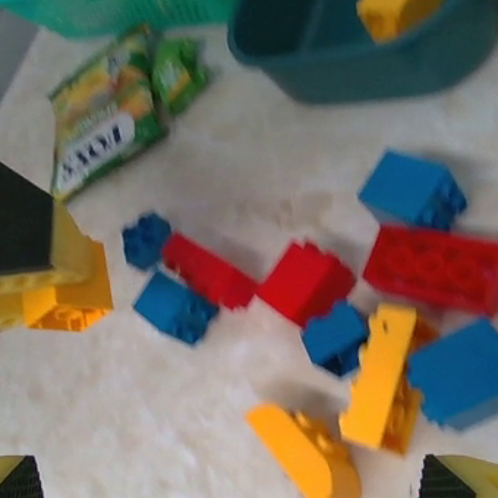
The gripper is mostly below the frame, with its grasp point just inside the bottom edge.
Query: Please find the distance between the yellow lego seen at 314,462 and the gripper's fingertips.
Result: It's 18.1 cm.
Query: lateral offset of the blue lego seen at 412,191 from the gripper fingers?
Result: Estimate: 9.2 cm to the right.
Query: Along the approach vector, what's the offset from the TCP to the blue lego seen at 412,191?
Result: 20.6 cm in the pointing direction.
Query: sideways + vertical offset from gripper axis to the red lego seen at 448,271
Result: It's 10.4 cm to the right and 4.7 cm down in the gripper's frame.
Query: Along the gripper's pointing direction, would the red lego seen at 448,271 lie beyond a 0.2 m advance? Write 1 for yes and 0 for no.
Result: 0
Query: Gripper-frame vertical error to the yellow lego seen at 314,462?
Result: Go 12.1 cm down.
